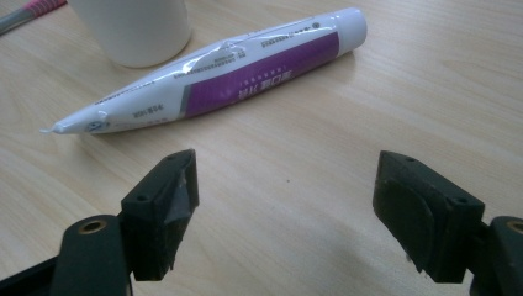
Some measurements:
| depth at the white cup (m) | 0.172 |
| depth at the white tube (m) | 0.163 |
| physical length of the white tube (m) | 0.188 |
